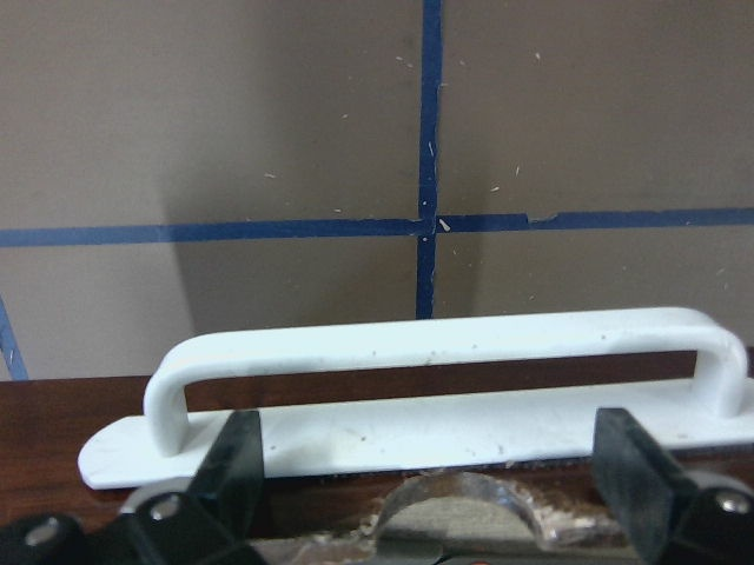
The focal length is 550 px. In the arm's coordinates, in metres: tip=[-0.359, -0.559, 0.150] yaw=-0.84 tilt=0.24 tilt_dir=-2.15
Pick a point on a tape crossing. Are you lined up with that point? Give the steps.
Tape crossing: pixel (427, 224)
Spot straight below the gripper: (394, 233)
Error right in the picture: about 0.017 m
Error up in the picture: about 0.004 m
Picture right, in the arm's axes = (cos(yaw), sin(yaw)) = (cos(-0.84), sin(-0.84)) = (0.667, -0.745)
Picture up, in the arm's axes = (-sin(yaw), cos(yaw)) = (0.745, 0.667)
Move = error right * picture right + error up * picture up = 0.017 * (0.667, -0.745) + 0.004 * (0.745, 0.667) = (0.014, -0.010) m
Target = tip + move = (-0.359, -0.559) + (0.014, -0.010) = (-0.345, -0.569) m
Length of the move = sqrt(0.014^2 + (-0.010)^2) = 0.017 m
Lined up (within 0.02 m)? 0.017 < 0.02, so yes
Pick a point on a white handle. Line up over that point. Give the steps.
White handle: pixel (436, 340)
Spot straight below the gripper: (394, 233)
Error right in the picture: about 0.003 m
Error up in the picture: about 0.024 m, ignoring height (the point only appears below the landing spot because of the viewpoint)
Picture right, in the arm's axes = (cos(yaw), sin(yaw)) = (cos(-0.84), sin(-0.84)) = (0.667, -0.745)
Picture up, in the arm's axes = (-sin(yaw), cos(yaw)) = (0.745, 0.667)
Move = error right * picture right + error up * picture up = 0.003 * (0.667, -0.745) + 0.024 * (0.745, 0.667) = (0.020, 0.014) m
Target = tip + move = (-0.359, -0.559) + (0.020, 0.014) = (-0.339, -0.545) m
Length of the move = sqrt(0.020^2 + 0.014^2) = 0.024 m
Already lined up (within 0.02 m)? 0.024 >= 0.02, so no
